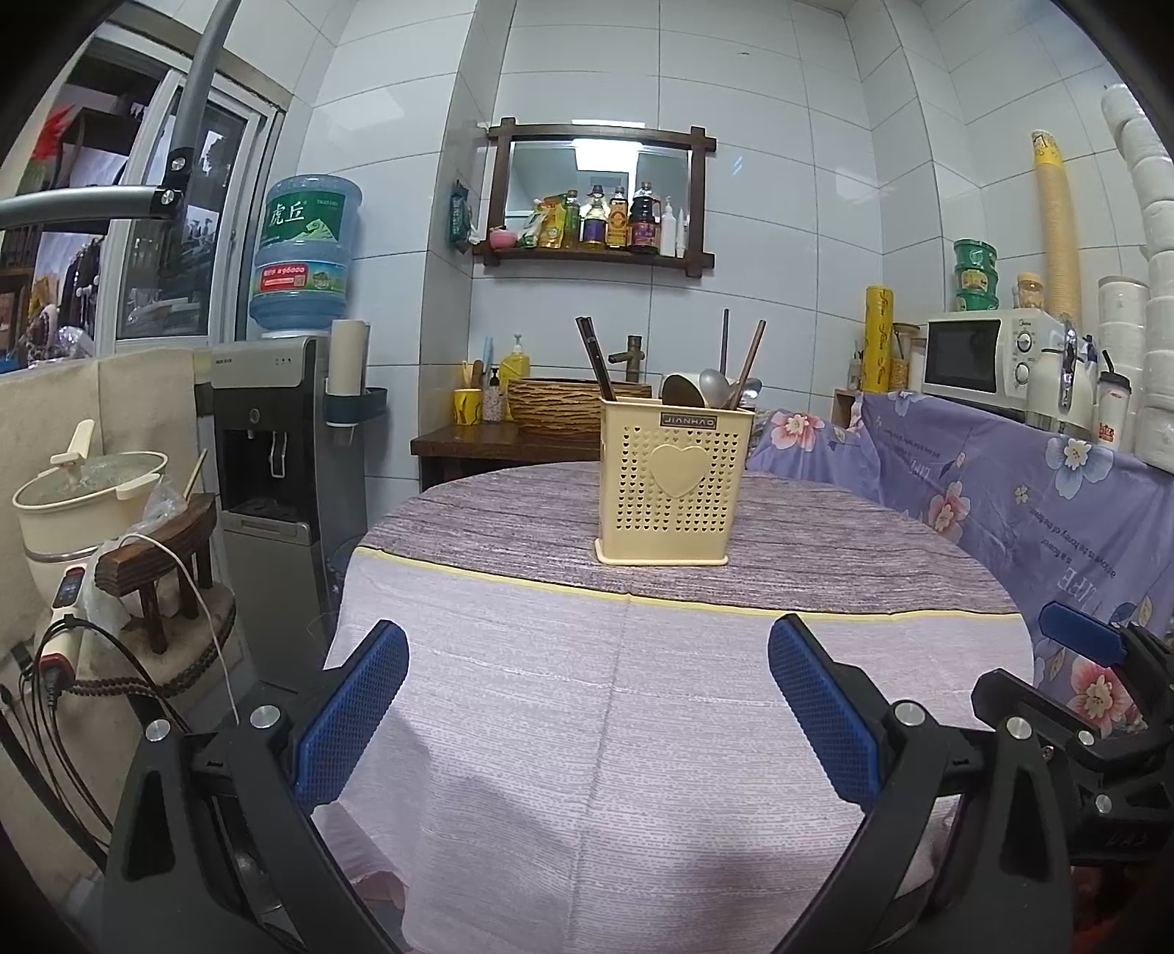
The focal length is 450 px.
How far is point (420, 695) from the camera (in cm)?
23.2
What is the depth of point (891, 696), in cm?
22.8
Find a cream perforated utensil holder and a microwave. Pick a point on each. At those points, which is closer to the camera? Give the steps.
Cream perforated utensil holder: pixel (670, 465), depth: about 40.2 cm
Microwave: pixel (960, 339), depth: about 83.0 cm
Depths: 40.2 < 83.0
Answer: cream perforated utensil holder
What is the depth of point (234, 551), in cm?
87.7
